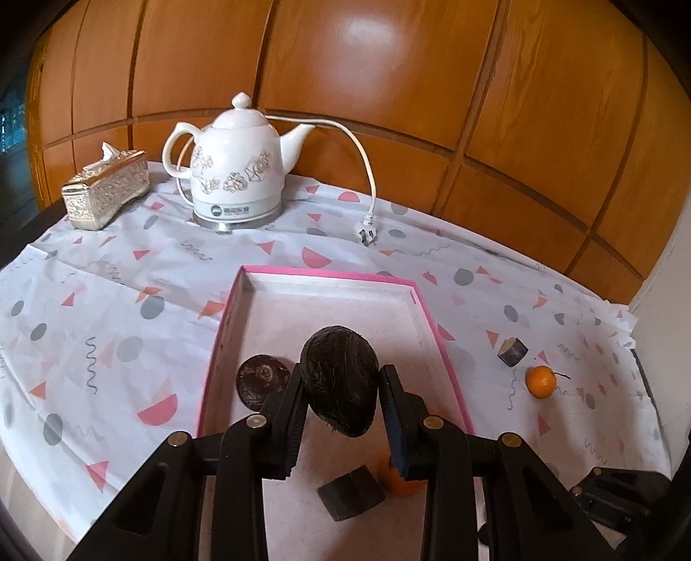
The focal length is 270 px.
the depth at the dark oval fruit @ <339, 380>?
About 9.3 cm
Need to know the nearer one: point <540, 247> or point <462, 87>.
Point <462, 87>
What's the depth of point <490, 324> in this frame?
About 32.3 cm
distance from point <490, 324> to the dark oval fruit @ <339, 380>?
About 30.7 cm
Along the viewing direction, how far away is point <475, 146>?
About 37.4 cm
